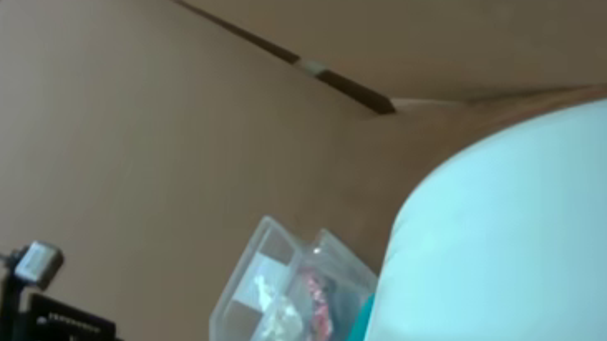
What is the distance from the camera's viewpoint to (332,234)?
0.810m

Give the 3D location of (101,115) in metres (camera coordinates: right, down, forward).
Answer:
(-0.396, -0.109, 1.105)

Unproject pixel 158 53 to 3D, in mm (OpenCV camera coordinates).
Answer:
(-286, -232, 1109)

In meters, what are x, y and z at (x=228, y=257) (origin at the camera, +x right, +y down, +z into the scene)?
(-0.160, 0.188, 1.172)

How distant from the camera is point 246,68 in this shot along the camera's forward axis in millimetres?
1142

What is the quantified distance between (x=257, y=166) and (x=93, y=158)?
32.6 centimetres

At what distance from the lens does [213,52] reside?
44.41 inches

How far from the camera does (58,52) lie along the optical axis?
1070mm

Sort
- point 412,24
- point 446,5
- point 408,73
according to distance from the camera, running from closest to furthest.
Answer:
point 446,5
point 412,24
point 408,73

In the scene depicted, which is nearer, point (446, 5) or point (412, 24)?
point (446, 5)

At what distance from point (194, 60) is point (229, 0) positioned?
47.8 centimetres

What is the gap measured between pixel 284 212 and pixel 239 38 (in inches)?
14.84

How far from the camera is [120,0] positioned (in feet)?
3.535

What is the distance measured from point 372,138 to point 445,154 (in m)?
0.288

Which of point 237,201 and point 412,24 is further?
point 237,201

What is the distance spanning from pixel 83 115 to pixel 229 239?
0.381 metres

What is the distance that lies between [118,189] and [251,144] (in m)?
0.282

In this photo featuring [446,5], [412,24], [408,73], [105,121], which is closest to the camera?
[446,5]

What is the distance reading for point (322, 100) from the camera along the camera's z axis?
1.169 m

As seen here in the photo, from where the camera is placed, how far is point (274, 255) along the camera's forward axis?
854 millimetres

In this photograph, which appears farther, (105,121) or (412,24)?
(105,121)

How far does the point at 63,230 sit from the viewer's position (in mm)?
1120

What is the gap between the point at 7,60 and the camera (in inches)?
41.45
